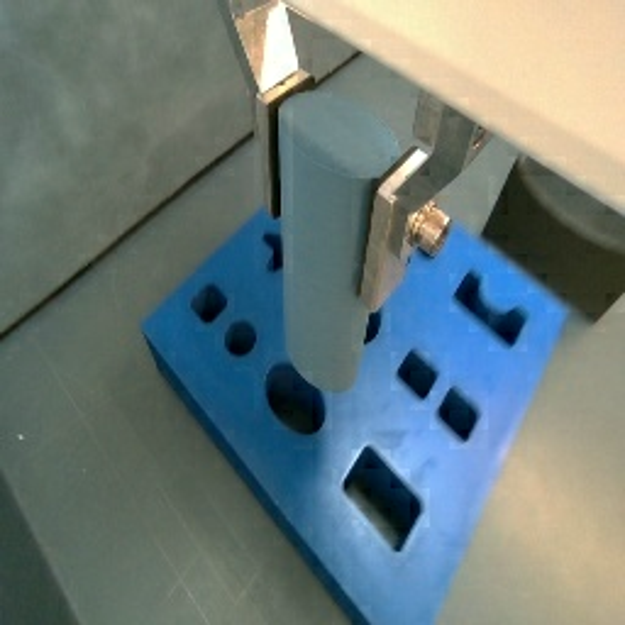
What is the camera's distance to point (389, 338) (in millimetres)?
275

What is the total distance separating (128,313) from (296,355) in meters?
0.22

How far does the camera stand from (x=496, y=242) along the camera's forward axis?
38.1 centimetres

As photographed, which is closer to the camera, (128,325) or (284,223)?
(284,223)

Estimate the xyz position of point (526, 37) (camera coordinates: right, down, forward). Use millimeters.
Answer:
(36, -34, 62)

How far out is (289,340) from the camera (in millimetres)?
175

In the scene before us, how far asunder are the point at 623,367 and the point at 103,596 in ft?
1.40

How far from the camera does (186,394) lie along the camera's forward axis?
0.26 meters

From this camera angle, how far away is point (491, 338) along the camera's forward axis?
0.28 m

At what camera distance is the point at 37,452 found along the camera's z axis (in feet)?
0.91

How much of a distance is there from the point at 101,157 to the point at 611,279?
45.5 cm

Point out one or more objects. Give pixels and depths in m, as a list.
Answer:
- blue block (255, 391): 0.252 m

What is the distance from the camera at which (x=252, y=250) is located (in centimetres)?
30.4

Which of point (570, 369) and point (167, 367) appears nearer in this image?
point (167, 367)

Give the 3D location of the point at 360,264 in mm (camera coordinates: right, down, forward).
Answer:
(19, -13, 135)

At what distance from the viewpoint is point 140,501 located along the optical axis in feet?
0.87

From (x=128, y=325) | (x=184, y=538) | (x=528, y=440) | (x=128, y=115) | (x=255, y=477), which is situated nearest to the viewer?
(x=255, y=477)

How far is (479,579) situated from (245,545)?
0.518 ft
